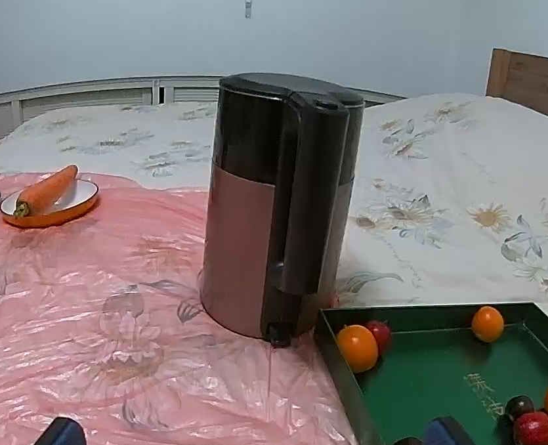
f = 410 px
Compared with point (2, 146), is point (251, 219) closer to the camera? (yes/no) yes
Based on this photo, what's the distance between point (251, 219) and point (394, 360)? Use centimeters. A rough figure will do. 19
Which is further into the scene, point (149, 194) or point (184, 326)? point (149, 194)
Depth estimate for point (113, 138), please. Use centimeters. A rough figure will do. 102
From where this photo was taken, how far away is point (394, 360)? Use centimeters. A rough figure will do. 35
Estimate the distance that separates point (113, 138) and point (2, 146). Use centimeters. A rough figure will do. 35
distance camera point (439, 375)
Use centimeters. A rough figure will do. 33
